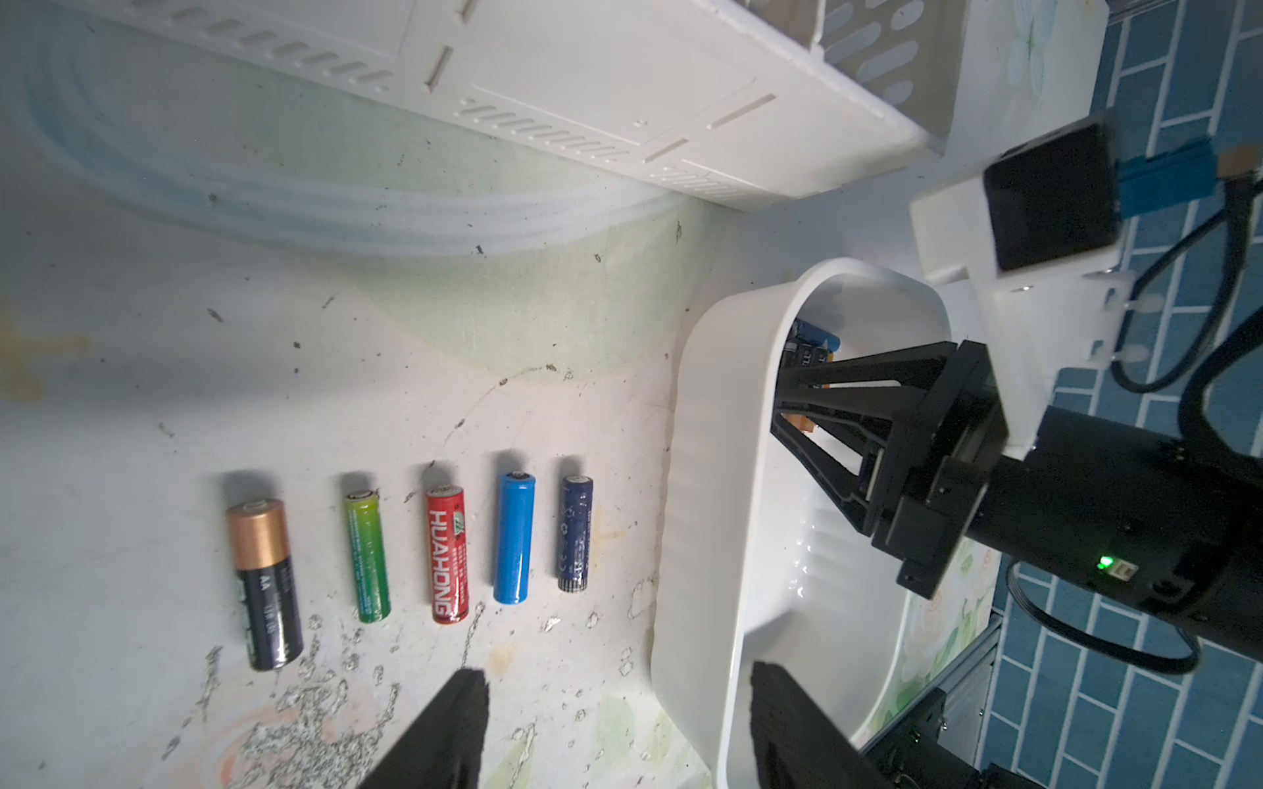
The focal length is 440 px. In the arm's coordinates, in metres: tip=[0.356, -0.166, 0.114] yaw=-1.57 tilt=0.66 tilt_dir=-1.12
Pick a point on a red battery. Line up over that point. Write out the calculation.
Red battery: at (445, 500)
Spot straight below the gripper: (474, 509)
Offset right in the image ≈ -0.013 m
Offset up in the image ≈ 0.010 m
Image right, in the arm's axes = (cos(yaw), sin(yaw)) = (cos(-1.57), sin(-1.57)) = (0.001, -1.000)
Image up, in the arm's axes = (-sin(yaw), cos(yaw)) = (1.000, 0.001)
Move = offset right × image right + offset up × image up = -0.013 × (0.001, -1.000) + 0.010 × (1.000, 0.001) = (0.010, 0.013) m
New position = tip + move = (0.356, -0.166) + (0.010, 0.013) = (0.366, -0.153) m
Distance to move = √(0.010² + 0.013²) = 0.016 m
Lined up before moving (within 0.02 m)? 0.016 < 0.02, so yes
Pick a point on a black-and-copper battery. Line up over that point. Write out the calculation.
Black-and-copper battery: at (256, 519)
Spot straight below the gripper: (474, 509)
Offset right in the image ≈ -0.065 m
Offset up in the image ≈ 0.016 m (as if seen from straight overhead; perspective puts the point's pixel below the landing spot)
Image right, in the arm's axes = (cos(yaw), sin(yaw)) = (cos(-1.57), sin(-1.57)) = (0.001, -1.000)
Image up, in the arm's axes = (-sin(yaw), cos(yaw)) = (1.000, 0.001)
Move = offset right × image right + offset up × image up = -0.065 × (0.001, -1.000) + 0.016 × (1.000, 0.001) = (0.016, 0.065) m
New position = tip + move = (0.356, -0.166) + (0.016, 0.065) = (0.372, -0.101) m
Distance to move = √(0.016² + 0.065²) = 0.067 m
Lined up before moving (within 0.02 m)? 0.067 ≥ 0.02, so no
